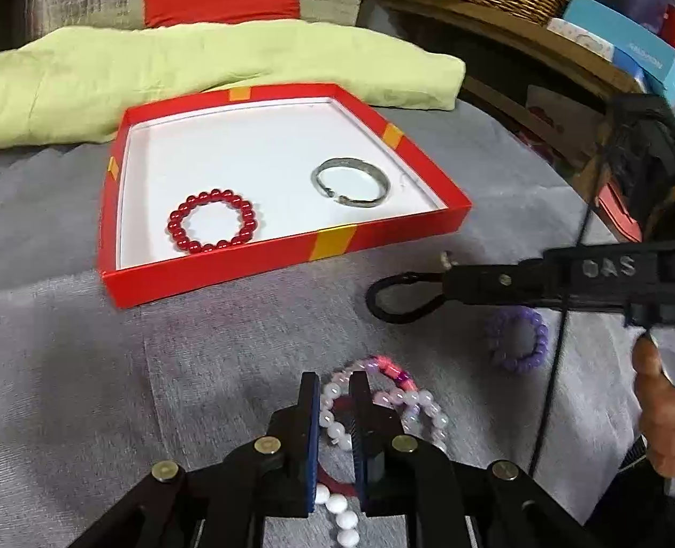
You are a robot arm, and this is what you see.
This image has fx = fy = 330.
The scene depth at the pale green cushion at column 142, row 69 is 271 mm.
The estimated distance from the pale green cushion at column 142, row 69 to point column 69, row 276 is 260 mm.
The red box at column 276, row 257 and point column 128, row 164 sit about 195 mm from each other.
